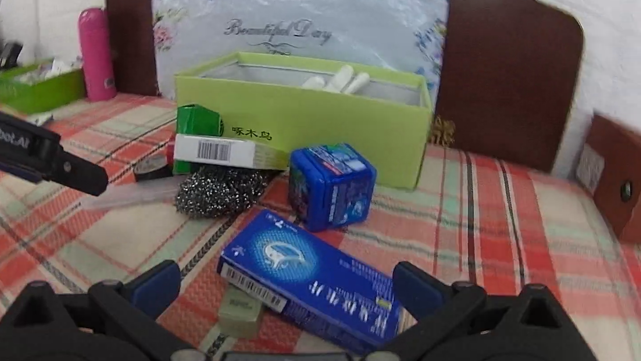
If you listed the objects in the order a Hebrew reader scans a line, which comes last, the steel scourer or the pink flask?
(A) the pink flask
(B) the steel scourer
(A)
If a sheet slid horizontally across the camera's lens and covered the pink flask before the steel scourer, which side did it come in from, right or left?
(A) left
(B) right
(A)
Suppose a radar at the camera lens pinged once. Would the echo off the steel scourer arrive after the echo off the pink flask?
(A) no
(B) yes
(A)
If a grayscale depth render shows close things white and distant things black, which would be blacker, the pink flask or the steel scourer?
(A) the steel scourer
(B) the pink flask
(B)
